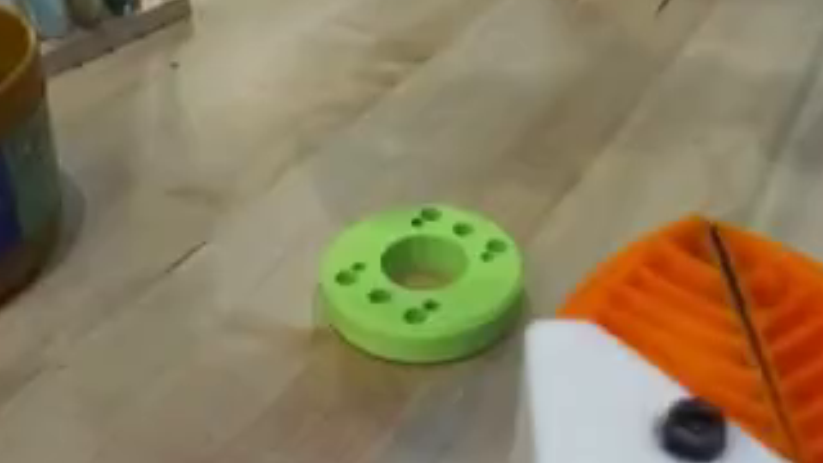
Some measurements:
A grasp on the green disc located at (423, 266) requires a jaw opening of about 3 inches.
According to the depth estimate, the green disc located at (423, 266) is 17 inches from the camera.
